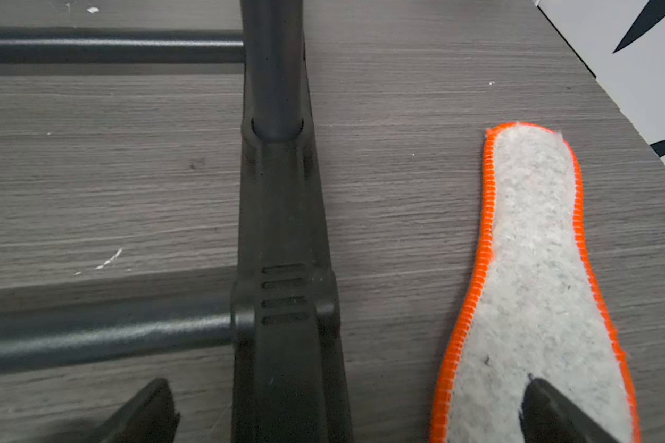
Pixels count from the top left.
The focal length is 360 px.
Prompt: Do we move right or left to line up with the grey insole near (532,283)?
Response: Pretty sure it's right.

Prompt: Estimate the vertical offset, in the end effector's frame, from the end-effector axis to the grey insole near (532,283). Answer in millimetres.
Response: Move the gripper 22 millimetres down.

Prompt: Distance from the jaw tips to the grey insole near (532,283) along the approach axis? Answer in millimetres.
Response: Around 69 millimetres to go.

